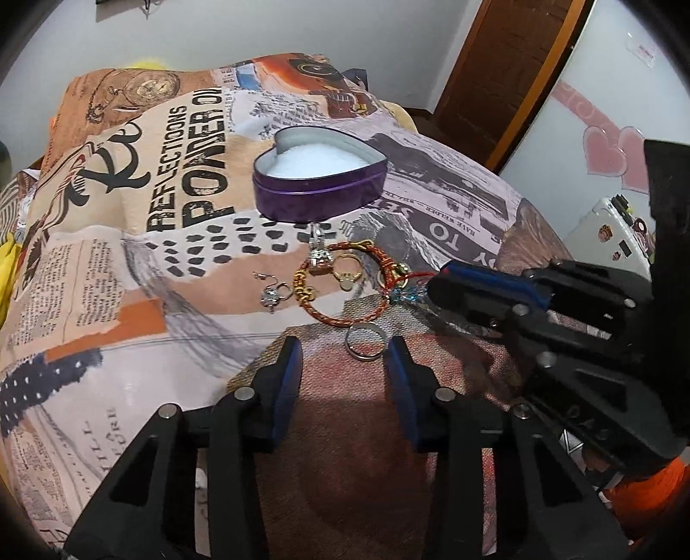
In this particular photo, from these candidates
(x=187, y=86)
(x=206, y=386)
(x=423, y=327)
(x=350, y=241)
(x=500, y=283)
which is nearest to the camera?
(x=206, y=386)

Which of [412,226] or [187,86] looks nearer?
[412,226]

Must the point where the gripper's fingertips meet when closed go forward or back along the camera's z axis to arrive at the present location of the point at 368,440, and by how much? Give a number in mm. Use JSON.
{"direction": "back", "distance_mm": 30}

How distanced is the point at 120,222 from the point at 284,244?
0.13 metres

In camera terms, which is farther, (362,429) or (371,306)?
(371,306)

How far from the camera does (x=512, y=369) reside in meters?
0.13

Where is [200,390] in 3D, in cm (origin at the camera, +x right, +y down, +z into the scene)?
(-5.7, 4.4, 8.6)

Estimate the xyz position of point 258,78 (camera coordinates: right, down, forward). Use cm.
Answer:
(-20.9, -48.1, 47.9)

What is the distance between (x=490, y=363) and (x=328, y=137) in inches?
8.59

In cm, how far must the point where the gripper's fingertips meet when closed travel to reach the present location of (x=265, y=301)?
5.0

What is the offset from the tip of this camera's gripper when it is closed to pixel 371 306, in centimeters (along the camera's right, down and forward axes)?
(1.5, -1.8, 2.1)

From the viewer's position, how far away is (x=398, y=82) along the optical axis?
1.53 m

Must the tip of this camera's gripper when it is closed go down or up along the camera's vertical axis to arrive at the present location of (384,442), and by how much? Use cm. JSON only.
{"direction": "down", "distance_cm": 3.9}

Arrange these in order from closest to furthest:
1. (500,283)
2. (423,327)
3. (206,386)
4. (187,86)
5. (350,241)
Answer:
(206,386) < (500,283) < (423,327) < (350,241) < (187,86)

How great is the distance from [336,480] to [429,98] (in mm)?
2448

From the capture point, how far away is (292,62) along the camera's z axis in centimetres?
52.2

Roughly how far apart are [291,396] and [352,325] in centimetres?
6.0

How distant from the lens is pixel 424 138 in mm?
305

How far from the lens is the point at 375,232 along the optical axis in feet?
0.60

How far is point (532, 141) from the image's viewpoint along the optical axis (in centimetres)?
82.9

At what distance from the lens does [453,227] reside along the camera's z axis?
0.20 metres

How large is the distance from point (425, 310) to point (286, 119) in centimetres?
27.1

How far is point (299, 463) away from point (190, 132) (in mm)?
303

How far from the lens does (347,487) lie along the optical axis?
0.08 metres

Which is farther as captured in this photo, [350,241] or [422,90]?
[422,90]

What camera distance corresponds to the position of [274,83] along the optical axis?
1.526 feet

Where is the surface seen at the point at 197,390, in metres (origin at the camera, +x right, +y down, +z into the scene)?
(-0.058, 0.044, 0.085)
